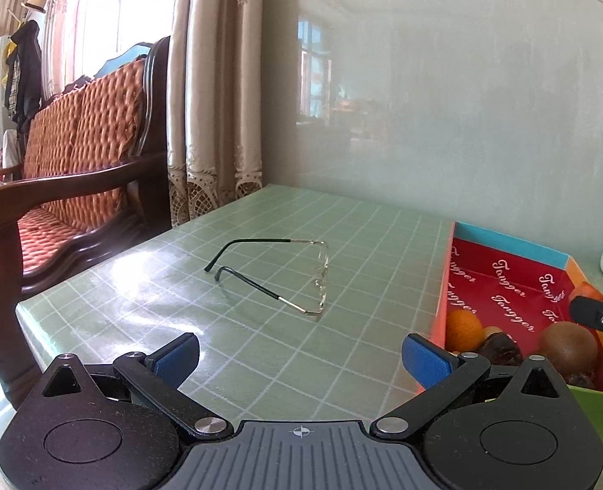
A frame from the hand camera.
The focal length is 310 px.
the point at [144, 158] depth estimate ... 63.3 cm
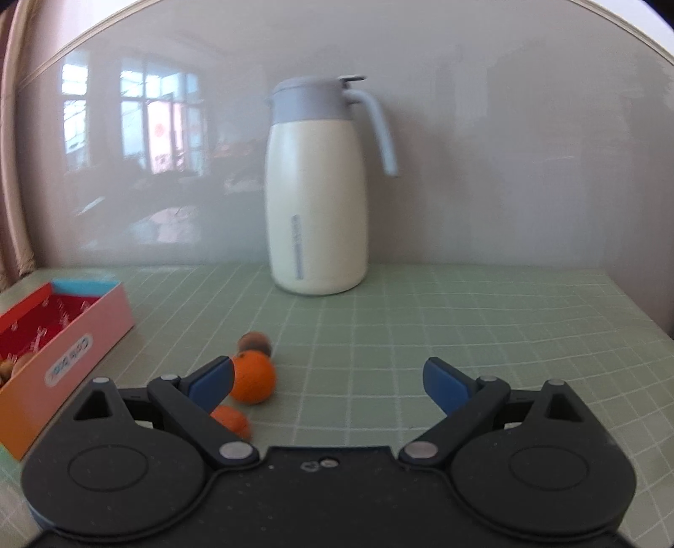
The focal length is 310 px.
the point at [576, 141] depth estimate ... 36.4 cm
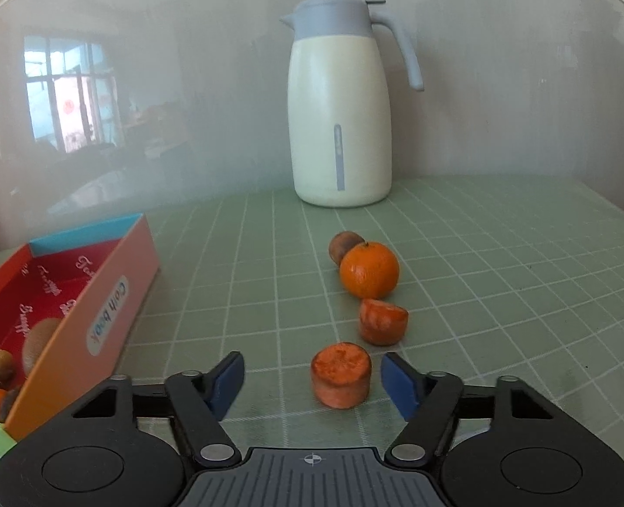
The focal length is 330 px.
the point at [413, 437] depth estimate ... 6.3 cm
